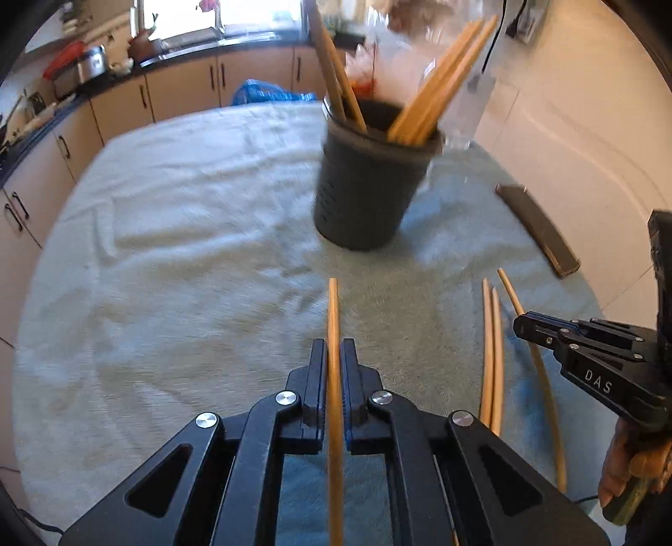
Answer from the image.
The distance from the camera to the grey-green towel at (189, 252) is 17.9 centimetres.
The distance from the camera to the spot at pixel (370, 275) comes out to 19.1 centimetres.
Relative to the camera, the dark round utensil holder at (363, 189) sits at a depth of 15.3 centimetres.
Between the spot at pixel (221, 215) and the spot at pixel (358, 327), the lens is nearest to the spot at pixel (358, 327).
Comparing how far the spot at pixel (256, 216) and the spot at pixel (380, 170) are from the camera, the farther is the spot at pixel (256, 216).
